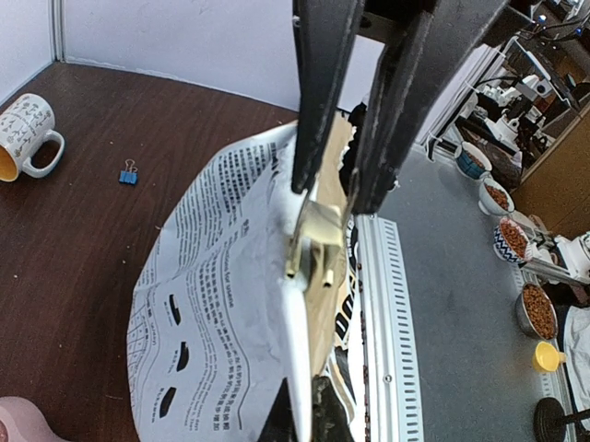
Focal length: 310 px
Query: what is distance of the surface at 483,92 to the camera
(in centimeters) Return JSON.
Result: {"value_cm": 99.0}
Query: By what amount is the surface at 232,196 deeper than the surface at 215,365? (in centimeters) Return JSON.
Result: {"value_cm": 5.9}
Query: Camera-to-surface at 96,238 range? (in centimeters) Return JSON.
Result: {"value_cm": 33.8}
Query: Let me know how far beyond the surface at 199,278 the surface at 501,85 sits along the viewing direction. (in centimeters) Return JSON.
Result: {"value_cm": 79.8}
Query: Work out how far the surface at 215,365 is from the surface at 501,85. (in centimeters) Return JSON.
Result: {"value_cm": 132.9}
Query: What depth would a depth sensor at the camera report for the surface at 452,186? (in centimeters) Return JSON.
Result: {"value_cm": 70.6}
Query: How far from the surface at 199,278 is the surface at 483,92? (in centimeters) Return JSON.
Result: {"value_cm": 125.5}
